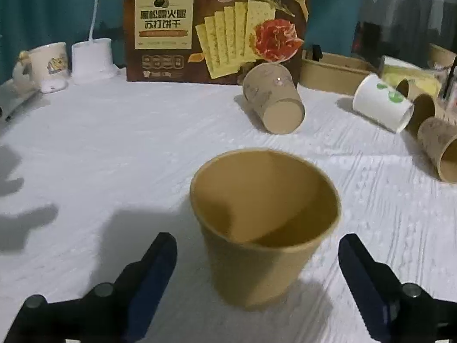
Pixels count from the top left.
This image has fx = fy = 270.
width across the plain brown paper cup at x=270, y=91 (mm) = 60
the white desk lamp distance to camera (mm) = 454
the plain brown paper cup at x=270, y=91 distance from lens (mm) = 321
